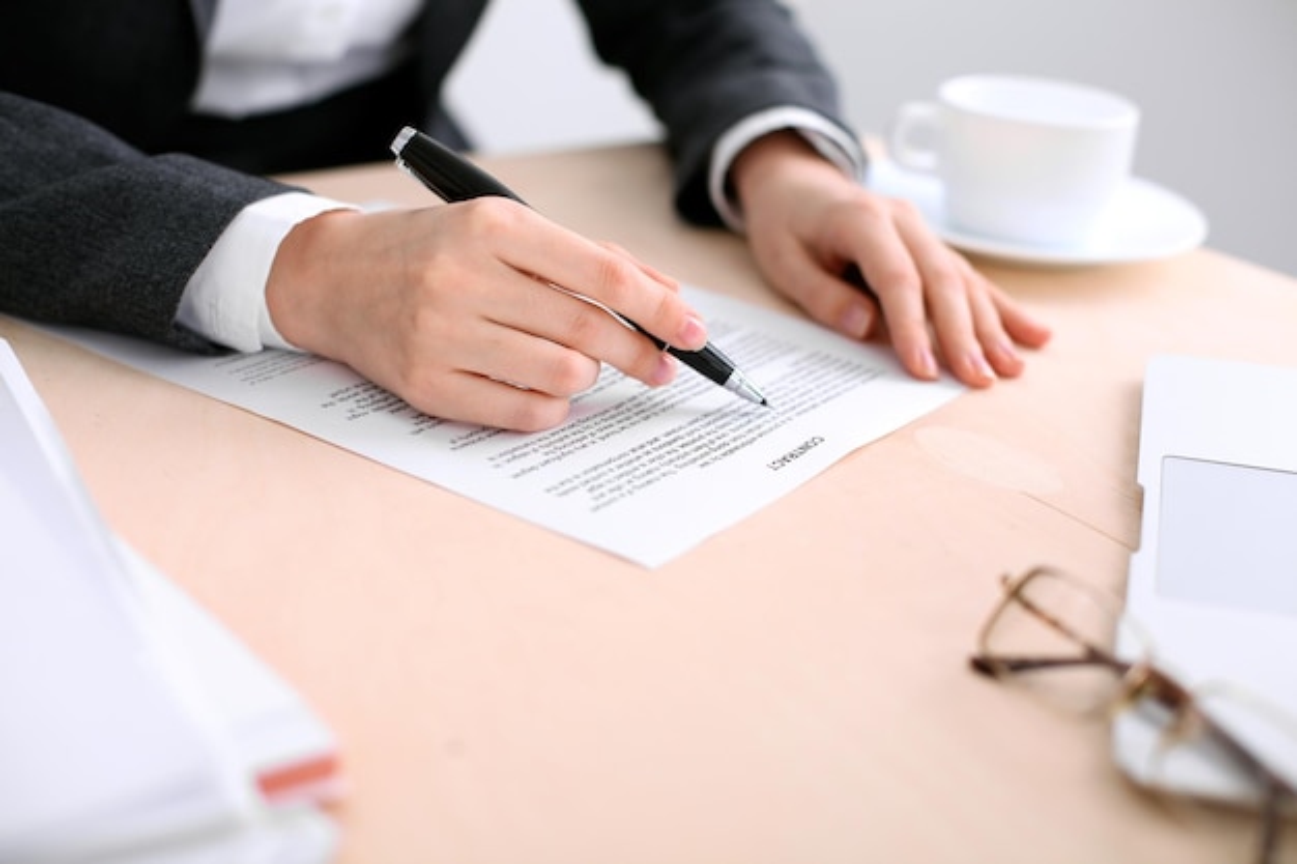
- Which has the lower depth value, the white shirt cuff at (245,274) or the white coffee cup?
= white shirt cuff
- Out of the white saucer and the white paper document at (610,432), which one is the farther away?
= white saucer
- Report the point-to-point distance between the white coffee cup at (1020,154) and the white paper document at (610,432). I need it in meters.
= 0.23
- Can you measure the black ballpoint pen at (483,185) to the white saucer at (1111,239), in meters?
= 0.28
